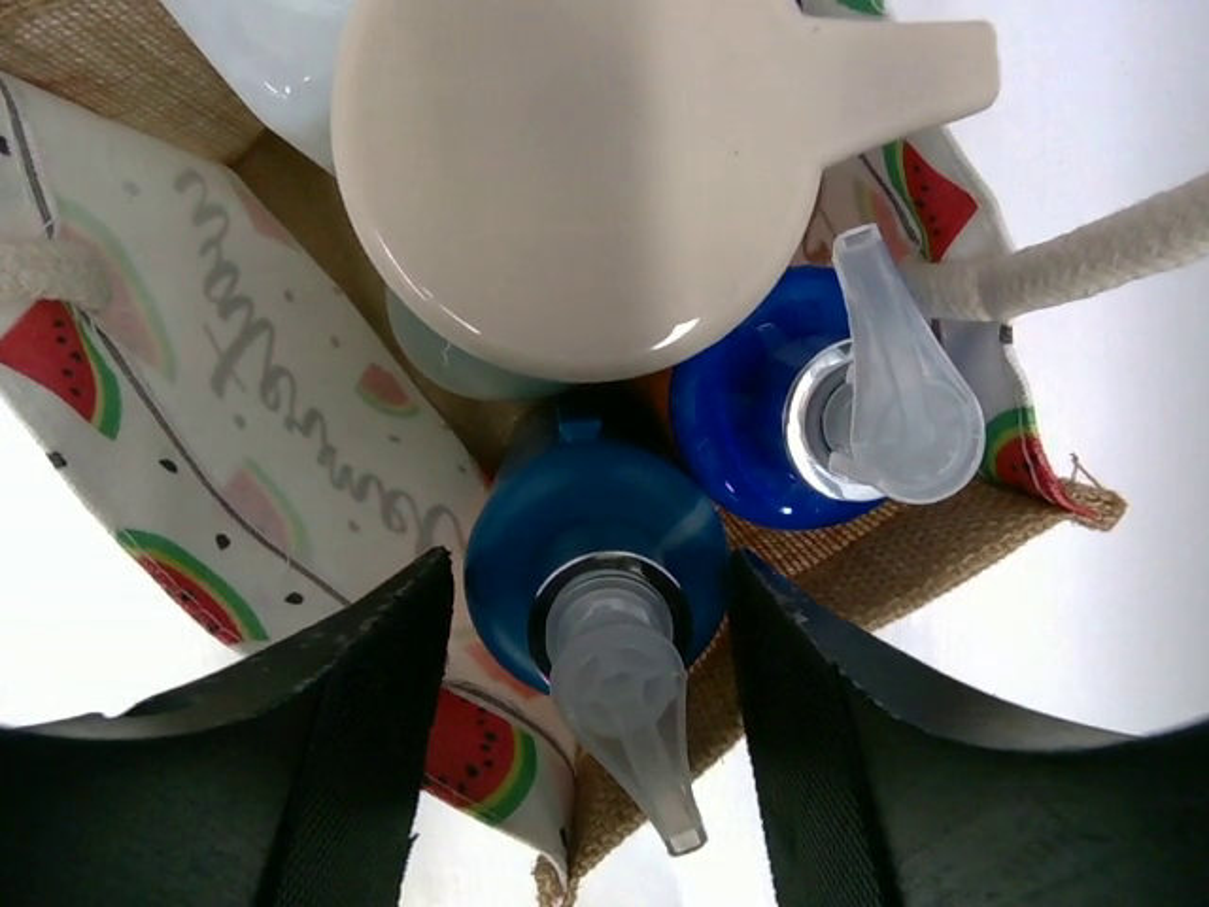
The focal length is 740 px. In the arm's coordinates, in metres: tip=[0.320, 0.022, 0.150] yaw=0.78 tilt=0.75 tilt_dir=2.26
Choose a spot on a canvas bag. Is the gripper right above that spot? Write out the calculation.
Canvas bag: pixel (116, 57)
Where the gripper would land: (585, 560)
Offset right in the picture ~ -0.098 m
Offset up in the picture ~ 0.103 m
Picture right, in the arm's axes = (cos(yaw), sin(yaw)) = (cos(0.78), sin(0.78)) = (0.711, 0.703)
Picture up, in the arm's axes = (-sin(yaw), cos(yaw)) = (-0.703, 0.711)
Move = offset right * picture right + offset up * picture up = -0.098 * (0.711, 0.703) + 0.103 * (-0.703, 0.711) = (-0.142, 0.004) m
Target = tip + move = (0.320, 0.022) + (-0.142, 0.004) = (0.178, 0.026) m
Distance to move = sqrt((-0.142)**2 + 0.004**2) = 0.142 m
Lined up (within 0.02 m)? 0.142 >= 0.02, so no
